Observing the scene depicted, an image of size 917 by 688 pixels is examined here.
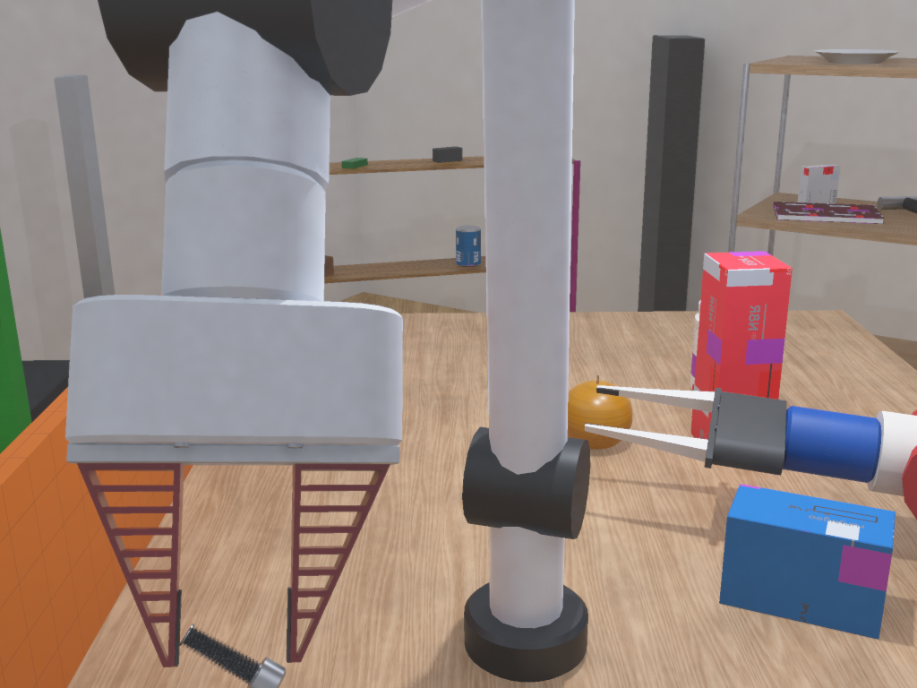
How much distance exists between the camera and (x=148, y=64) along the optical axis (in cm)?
34.0

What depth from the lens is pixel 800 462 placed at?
86.7 centimetres

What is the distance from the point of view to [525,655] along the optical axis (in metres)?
0.71

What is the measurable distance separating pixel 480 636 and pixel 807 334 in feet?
2.98

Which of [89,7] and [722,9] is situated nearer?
[89,7]

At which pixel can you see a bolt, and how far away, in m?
(235, 660), 0.311 m

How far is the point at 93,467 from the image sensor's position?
304 mm

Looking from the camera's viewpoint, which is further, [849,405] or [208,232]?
[849,405]

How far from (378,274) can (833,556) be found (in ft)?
7.11

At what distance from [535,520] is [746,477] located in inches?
16.37

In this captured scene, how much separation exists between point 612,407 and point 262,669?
776 mm

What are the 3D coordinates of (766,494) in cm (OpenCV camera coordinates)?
(25.3, 12.3, 81.7)

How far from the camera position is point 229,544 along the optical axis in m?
0.91

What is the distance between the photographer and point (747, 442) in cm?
86.4

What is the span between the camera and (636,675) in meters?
0.72

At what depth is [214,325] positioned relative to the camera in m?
0.30

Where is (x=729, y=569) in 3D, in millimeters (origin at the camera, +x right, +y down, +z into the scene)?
(217, 180, 796)

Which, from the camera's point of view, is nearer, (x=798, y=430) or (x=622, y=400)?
(x=798, y=430)
